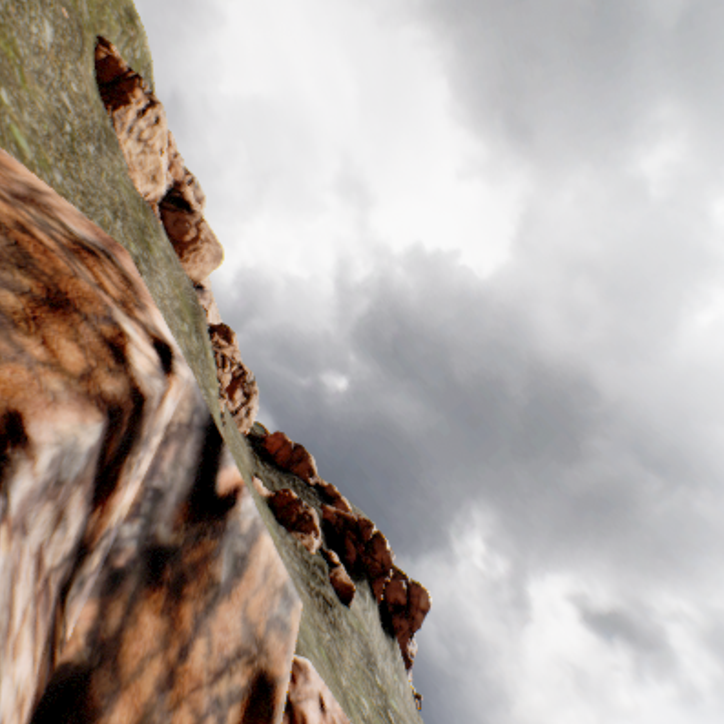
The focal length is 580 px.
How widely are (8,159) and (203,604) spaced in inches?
159

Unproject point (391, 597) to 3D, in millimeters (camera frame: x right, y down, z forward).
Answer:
(3752, 27091, 72505)

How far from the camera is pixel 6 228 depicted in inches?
148

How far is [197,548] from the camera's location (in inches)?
207

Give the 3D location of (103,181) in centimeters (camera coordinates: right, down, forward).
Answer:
(-1852, -1329, 4292)

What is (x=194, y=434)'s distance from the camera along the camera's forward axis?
16.9ft

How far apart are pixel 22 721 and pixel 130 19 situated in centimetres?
8565

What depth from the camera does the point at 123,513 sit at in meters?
4.48

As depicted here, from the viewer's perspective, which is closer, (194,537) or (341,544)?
(194,537)

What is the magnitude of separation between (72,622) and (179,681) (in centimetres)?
131

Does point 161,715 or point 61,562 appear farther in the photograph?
point 161,715

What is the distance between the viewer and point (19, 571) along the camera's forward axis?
117 inches

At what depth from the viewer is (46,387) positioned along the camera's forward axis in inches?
130

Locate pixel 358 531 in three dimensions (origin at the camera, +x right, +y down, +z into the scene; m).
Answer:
(-0.13, 18.19, 67.54)

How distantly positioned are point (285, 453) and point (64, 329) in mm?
69492

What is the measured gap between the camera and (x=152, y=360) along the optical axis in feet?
14.9

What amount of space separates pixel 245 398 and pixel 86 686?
63140 millimetres

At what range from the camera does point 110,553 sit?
14.6 ft

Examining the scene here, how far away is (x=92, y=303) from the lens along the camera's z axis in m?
4.16

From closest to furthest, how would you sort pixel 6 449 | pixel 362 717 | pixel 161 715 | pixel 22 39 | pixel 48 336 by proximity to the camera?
pixel 6 449, pixel 48 336, pixel 161 715, pixel 22 39, pixel 362 717

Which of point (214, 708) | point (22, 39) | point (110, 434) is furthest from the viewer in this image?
point (22, 39)

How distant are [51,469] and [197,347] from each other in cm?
4871
